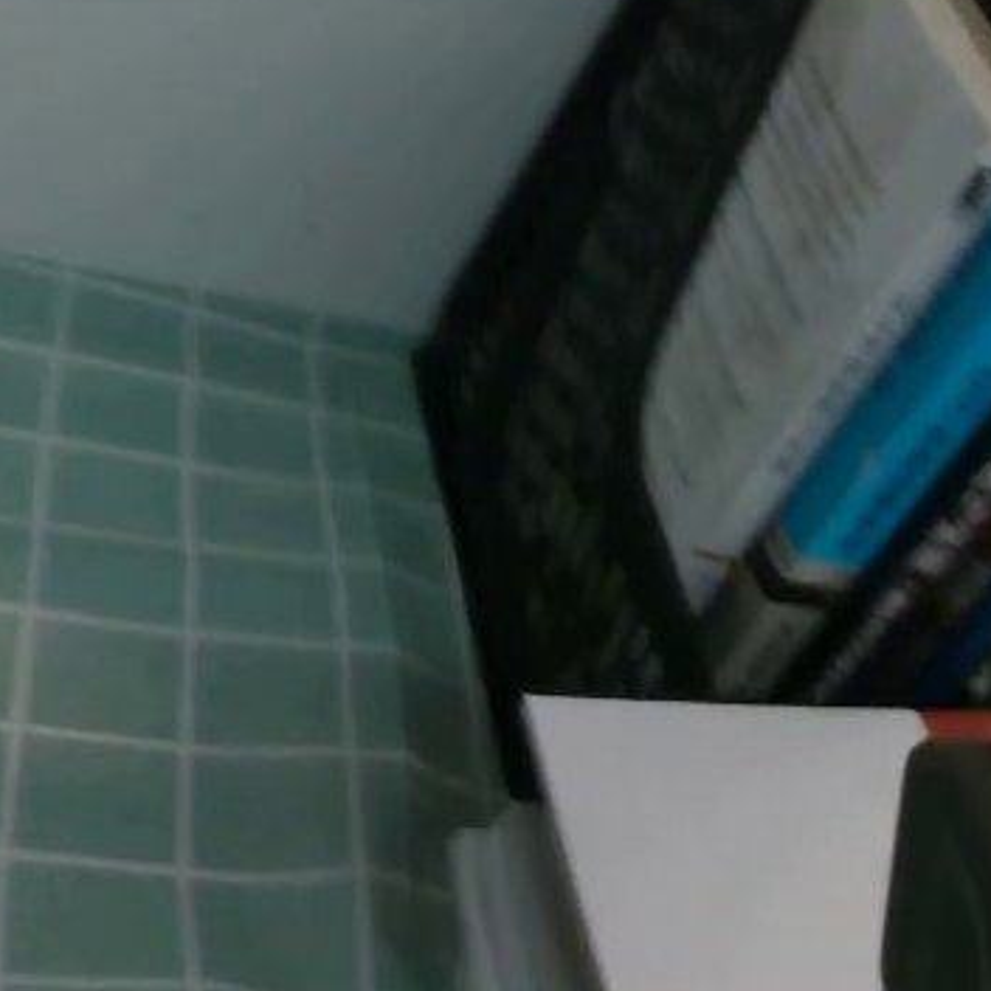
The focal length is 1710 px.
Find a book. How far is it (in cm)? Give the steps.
Position in the image: (891, 128)
Edge pixels: (687, 597), (954, 4)
Size in the image = sqrt((954 - 687)^2 + (597 - 4)^2) = 650 px
Physical size ≈ 16.4 cm
Distance from the camera = focal length * physical size / size in the image = 1710 * 16.4 / 650 = 43.1 cm
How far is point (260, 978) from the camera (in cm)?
42.8
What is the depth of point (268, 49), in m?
0.586
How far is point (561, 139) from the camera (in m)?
0.602
